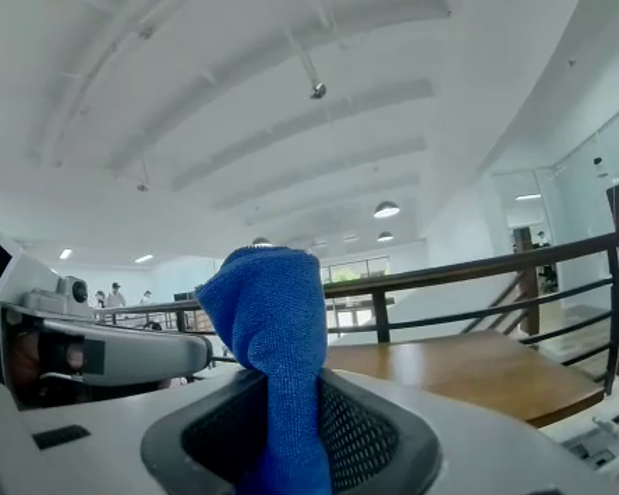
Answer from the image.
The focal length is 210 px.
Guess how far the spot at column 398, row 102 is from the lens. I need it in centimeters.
Roughly 298.3 cm.
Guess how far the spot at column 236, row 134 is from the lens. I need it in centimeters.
Roughly 337.8 cm.
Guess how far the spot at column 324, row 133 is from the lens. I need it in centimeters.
Roughly 365.1 cm.
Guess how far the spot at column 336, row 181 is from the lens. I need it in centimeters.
Roughly 508.6 cm.
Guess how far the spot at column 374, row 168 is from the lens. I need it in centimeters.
Roughly 469.3 cm.
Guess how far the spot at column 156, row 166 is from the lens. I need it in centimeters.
Roughly 340.5 cm.
